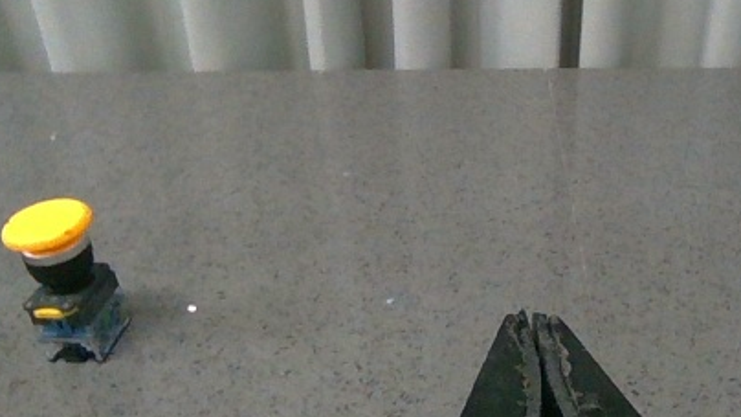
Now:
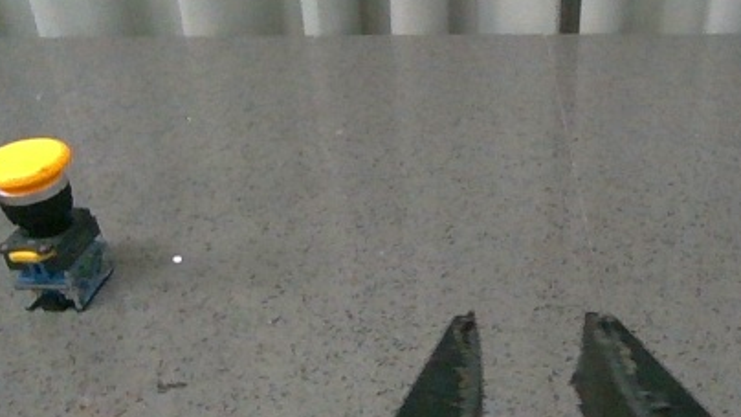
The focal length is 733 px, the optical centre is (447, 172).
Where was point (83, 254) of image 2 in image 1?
[103, 308]
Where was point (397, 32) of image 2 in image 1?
[400, 65]
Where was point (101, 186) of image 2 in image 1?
[116, 231]
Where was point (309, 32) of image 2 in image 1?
[314, 65]
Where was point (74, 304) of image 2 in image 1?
[94, 355]
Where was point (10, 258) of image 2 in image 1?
[34, 314]
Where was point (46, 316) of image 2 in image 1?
[68, 368]
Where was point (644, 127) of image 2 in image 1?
[642, 169]
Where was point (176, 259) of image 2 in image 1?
[191, 309]
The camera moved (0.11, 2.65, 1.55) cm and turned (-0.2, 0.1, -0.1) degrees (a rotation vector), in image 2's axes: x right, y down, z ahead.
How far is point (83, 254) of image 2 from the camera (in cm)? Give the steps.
Same point in image 1: (103, 308)
Lens distortion: small
With the camera's turn undone = (103, 308) rotated by (0.2, -0.1, 0.1) degrees = (101, 305)
Shift in y = 305 - 254 = 51 px
Pixels from centre = 305 - 172 = 133 px
Depth = (focal length · move down - pixels from centre · move ahead) / shift = (733 · 2.65 - 133 · 1.55) / 51 = (1942.45 - 206.15) / 51 = 1736.3 / 51 = 34.0 cm
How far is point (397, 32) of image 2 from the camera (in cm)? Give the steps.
Same point in image 1: (400, 65)
Lens distortion: small
With the camera's turn undone = (400, 65) rotated by (0.2, -0.1, 0.1) degrees = (399, 62)
Shift in y = 62 - 32 = 30 px
Pixels from centre = 62 - 172 = -110 px
Depth = (focal length · move down - pixels from centre · move ahead) / shift = (733 · 2.65 - (-110) · 1.55) / 30 = (1942.45 - (-170.5)) / 30 = 2112.95 / 30 = 70.4 cm
